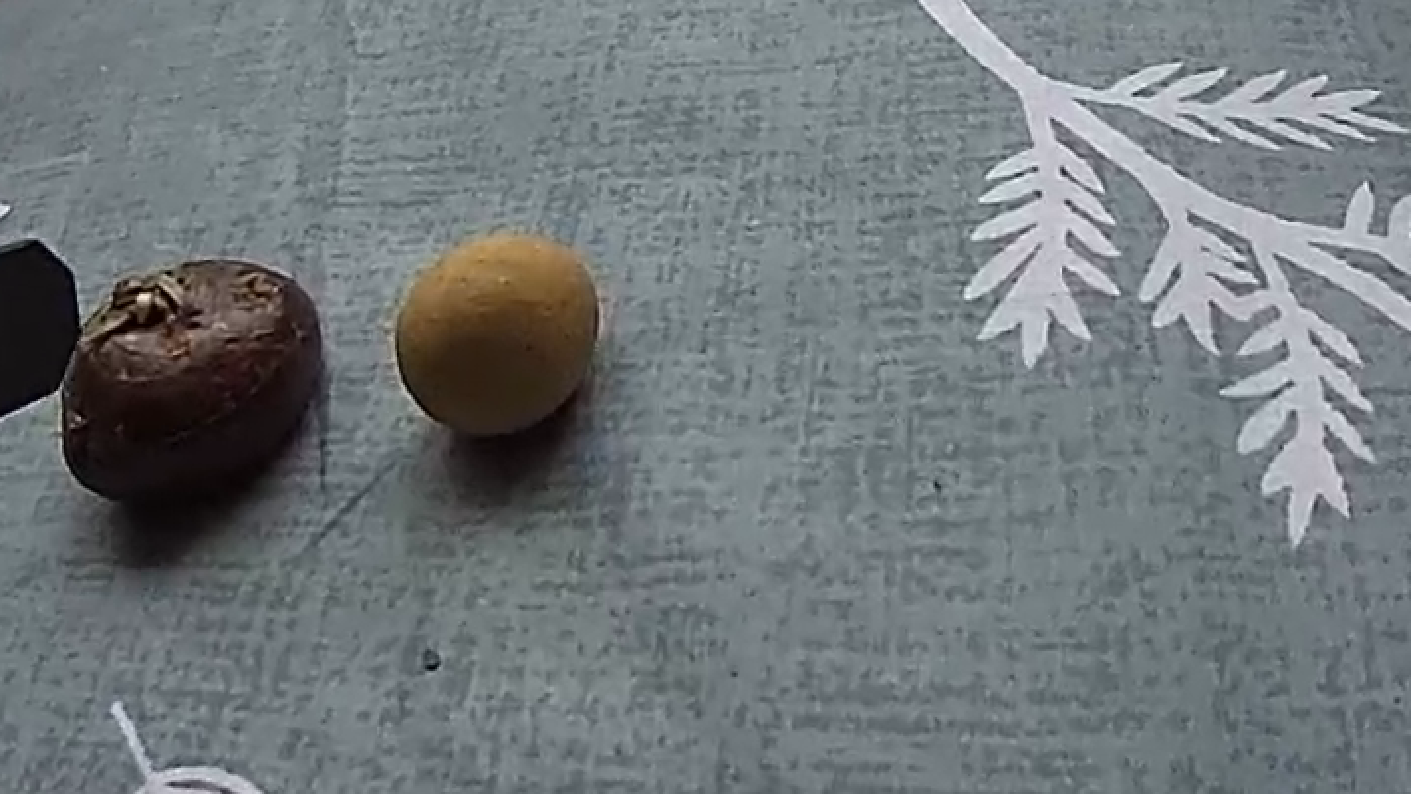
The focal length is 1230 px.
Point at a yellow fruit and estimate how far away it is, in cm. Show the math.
Location: (499, 330)
Edge pixels: (399, 377), (598, 294)
Size in the image = √((598 − 399)² + (377 − 294)²) = 216 px
Actual size ≈ 2.8 cm
Depth = focal length × actual size ÷ size in the image = 1230 × 2.8 ÷ 216 = 15.9 cm
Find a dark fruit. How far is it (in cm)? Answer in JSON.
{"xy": [191, 380], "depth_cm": 15.1}
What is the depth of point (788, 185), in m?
0.181
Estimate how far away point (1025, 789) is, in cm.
12.2
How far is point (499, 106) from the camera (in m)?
0.206
